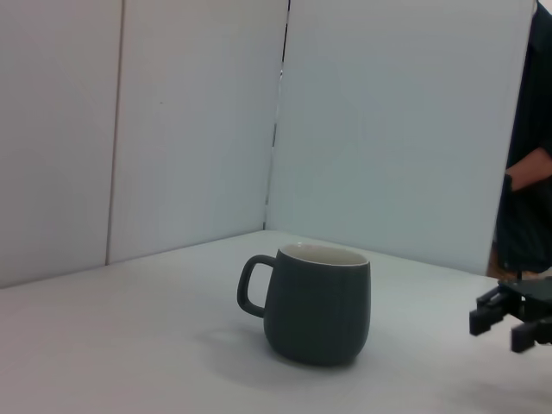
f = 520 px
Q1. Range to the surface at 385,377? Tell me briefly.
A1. 16.9 inches or so.

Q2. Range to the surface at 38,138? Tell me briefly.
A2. 21.3 inches or so.

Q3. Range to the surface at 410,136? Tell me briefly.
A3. 33.9 inches or so.

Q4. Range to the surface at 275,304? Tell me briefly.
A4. 17.8 inches or so.

